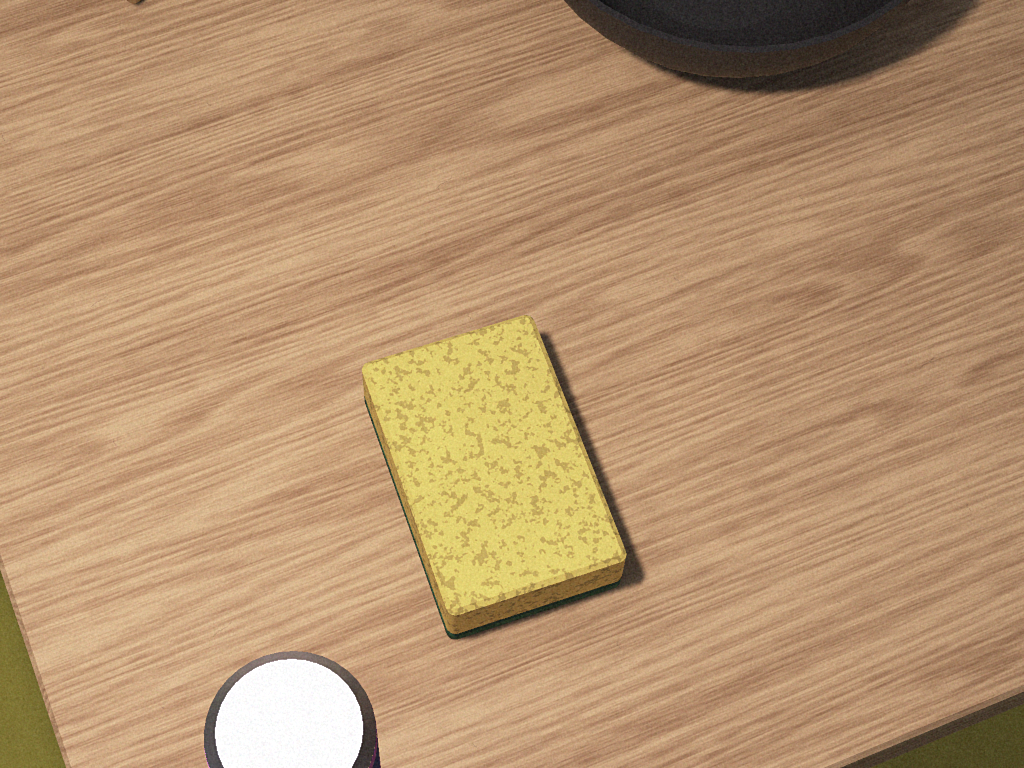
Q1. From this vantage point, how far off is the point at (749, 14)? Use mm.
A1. Looks like 914 millimeters.

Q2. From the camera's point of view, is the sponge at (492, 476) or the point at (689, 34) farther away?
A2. The point at (689, 34) is more distant.

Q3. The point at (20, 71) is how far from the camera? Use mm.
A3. 895 millimeters.

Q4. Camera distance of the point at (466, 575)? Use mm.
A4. It's roughly 771 millimeters from the lens.

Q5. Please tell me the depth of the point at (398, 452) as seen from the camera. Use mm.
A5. Around 791 millimeters.

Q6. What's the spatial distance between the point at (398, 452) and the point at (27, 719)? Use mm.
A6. I'd say 845 millimeters.

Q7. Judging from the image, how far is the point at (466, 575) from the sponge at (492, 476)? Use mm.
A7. Somewhere around 41 millimeters.

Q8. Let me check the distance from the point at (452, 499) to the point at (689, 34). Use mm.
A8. Just about 251 millimeters.

